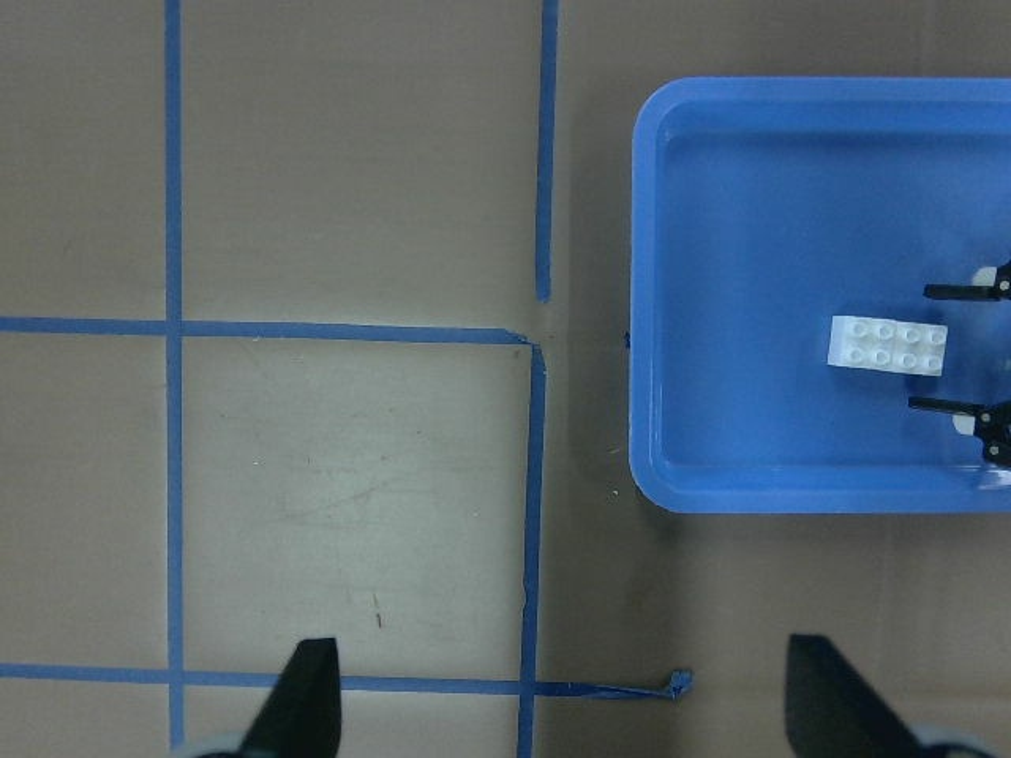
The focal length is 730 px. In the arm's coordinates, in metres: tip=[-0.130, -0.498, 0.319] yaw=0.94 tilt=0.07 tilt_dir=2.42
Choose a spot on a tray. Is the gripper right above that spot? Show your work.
Tray: at (798, 204)
Going straight down, the gripper lands at: (529, 448)
Gap right in the image ~ 0.177 m
Gap up in the image ~ 0.156 m
Image right, in the arm's axes = (cos(yaw), sin(yaw)) = (cos(0.94), sin(0.94)) = (0.590, 0.808)
Image up, in the arm's axes = (-sin(yaw), cos(yaw)) = (-0.808, 0.590)
Move = gap right * image right + gap up * image up = 0.177 * (0.590, 0.808) + 0.156 * (-0.808, 0.590) = (-0.022, 0.235) m
Target = tip + move = (-0.130, -0.498) + (-0.022, 0.235) = (-0.152, -0.263) m
Distance to move = sqrt((-0.022)**2 + 0.235**2) = 0.236 m
Lined up (within 0.02 m)? 0.236 >= 0.02, so no
